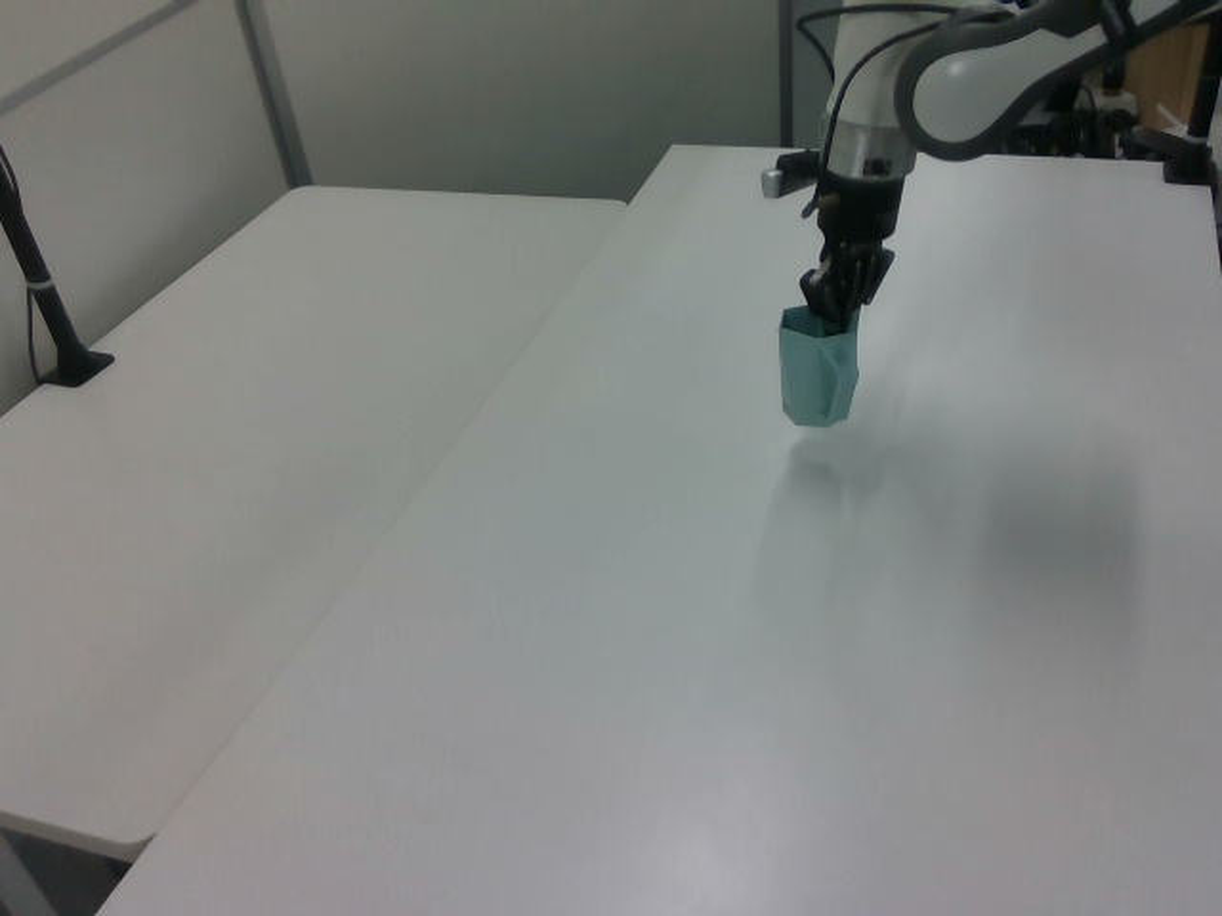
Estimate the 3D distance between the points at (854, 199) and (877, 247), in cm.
8.7
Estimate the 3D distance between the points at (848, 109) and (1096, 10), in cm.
23.2
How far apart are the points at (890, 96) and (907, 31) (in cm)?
5.5
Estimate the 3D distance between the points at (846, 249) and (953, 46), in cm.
23.9
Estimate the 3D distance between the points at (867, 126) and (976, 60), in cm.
14.9
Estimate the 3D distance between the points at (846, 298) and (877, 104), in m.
0.194
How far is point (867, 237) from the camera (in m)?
1.083
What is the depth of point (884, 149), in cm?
103.2
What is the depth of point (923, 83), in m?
0.906
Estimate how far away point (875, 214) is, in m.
1.072
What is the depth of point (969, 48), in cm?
89.0
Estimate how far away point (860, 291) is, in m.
1.148
